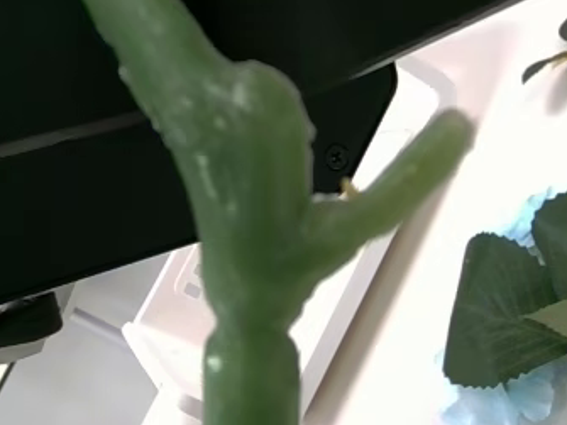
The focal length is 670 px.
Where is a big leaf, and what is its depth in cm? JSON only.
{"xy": [491, 331], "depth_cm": 37.3}
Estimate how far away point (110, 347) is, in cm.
242.1
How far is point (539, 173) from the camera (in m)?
0.486
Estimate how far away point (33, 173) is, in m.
0.096
